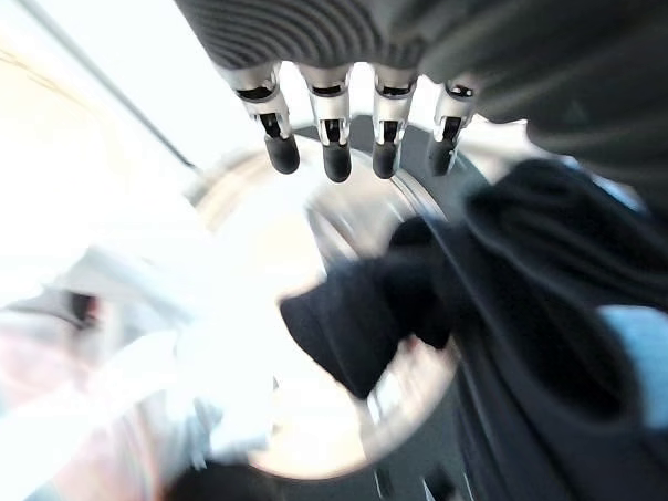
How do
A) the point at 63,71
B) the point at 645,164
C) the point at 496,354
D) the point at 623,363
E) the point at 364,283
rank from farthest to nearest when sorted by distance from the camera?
the point at 63,71 > the point at 364,283 > the point at 496,354 > the point at 623,363 > the point at 645,164

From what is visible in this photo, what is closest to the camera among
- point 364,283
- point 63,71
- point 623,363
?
point 623,363

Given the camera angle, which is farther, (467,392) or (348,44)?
(467,392)

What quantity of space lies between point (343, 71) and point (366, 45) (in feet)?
0.044

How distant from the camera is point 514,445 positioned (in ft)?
0.327

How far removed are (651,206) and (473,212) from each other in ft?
0.164

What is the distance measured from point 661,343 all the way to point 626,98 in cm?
6.1

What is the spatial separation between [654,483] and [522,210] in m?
0.075

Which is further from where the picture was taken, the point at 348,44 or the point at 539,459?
the point at 539,459

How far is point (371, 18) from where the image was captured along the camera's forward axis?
59 mm

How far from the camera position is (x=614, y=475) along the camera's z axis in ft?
0.264

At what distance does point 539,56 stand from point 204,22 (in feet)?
0.187

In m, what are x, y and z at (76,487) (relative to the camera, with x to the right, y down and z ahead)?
(-0.133, 0.123, 0.176)

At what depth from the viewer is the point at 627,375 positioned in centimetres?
7.8

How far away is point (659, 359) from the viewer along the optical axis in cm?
7.7

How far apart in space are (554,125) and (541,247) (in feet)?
0.151

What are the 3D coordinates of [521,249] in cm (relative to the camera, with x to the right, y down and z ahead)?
(5.5, 0.0, 10.0)

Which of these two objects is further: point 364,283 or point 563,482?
point 364,283

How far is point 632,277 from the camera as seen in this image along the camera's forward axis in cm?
8.1

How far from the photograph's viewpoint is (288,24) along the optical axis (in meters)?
0.063

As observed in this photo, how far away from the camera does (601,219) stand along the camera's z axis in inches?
3.39

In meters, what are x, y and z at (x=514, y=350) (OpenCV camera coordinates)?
(0.051, 0.028, 0.095)

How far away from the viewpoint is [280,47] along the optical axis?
0.069 meters
